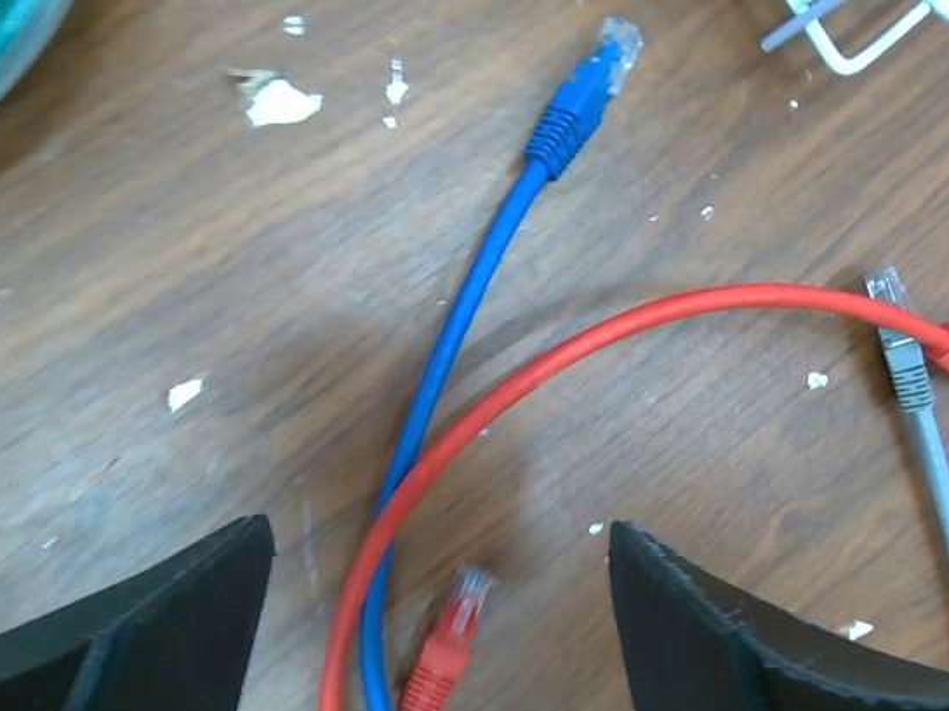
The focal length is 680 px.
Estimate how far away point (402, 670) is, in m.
0.196
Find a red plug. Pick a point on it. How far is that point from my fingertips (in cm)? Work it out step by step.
Where the fingertips would meet: at (437, 534), depth ~ 14.8 cm
Red plug: at (445, 635), depth ~ 18.8 cm
Ahead = object depth - fingertip depth = 18.8 - 14.8 = 4.0 cm
Right of the fingertips ~ 0.0 cm
Down from the fingertips ~ 3.5 cm
Distance = sqrt(ahead**2 + right**2 + down**2) = sqrt(4.0**2 + 0.0**2 + 3.5**2) = 5.3 cm
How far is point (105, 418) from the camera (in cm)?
17.6
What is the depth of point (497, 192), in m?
0.185
